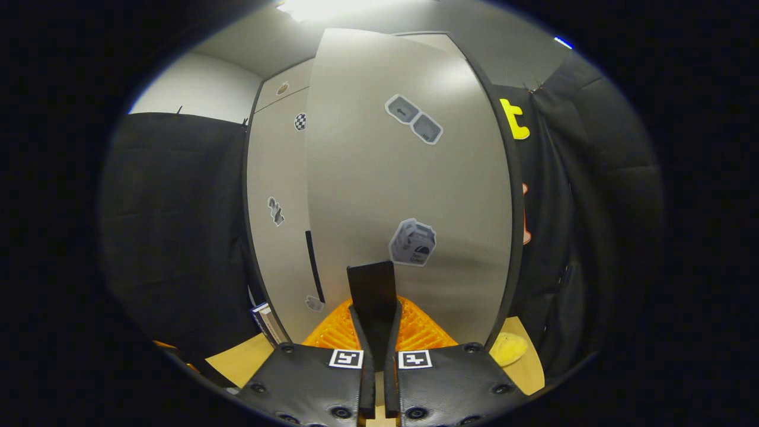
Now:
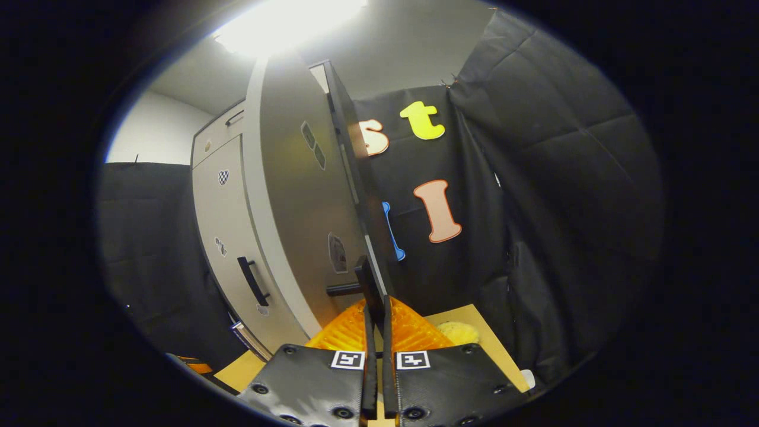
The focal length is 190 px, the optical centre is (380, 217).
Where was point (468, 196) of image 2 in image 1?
[540, 205]
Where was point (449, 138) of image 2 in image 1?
[532, 142]
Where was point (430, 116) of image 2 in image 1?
[516, 116]
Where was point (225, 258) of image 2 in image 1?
[278, 227]
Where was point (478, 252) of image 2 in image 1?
[537, 265]
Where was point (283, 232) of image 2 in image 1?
moved
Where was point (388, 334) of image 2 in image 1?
on the gripper
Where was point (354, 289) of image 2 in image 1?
on the gripper
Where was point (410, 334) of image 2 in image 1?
on the gripper
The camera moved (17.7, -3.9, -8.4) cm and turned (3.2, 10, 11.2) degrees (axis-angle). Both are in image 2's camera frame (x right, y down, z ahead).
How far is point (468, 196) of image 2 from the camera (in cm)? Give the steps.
Same point in image 1: (540, 205)
Lens distortion: too large to triangulate
Depth ≈ 86.7 cm
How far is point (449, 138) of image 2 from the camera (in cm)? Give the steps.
Same point in image 1: (532, 142)
Lens distortion: too large to triangulate
Depth ≈ 85.5 cm
